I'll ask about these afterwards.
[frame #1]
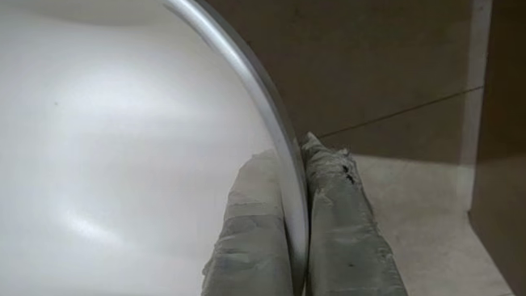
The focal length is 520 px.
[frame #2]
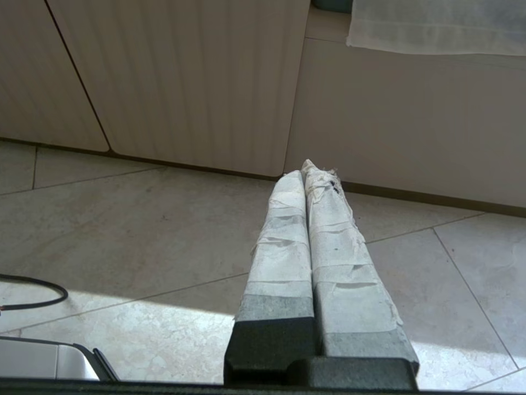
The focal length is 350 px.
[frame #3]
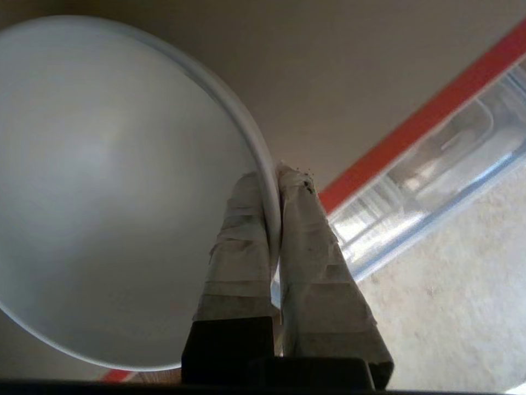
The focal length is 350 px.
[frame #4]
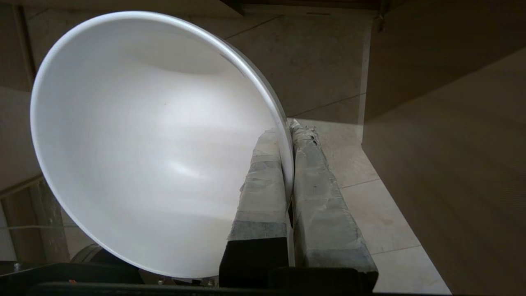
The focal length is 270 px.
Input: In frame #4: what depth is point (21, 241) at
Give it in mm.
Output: 1345
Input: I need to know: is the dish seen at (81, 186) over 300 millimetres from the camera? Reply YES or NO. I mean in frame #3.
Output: NO
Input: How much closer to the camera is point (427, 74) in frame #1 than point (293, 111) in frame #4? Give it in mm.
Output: 217
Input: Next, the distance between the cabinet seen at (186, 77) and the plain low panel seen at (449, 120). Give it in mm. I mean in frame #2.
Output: 508
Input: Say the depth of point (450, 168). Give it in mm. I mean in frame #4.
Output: 389
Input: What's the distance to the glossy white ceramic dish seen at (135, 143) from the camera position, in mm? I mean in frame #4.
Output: 159
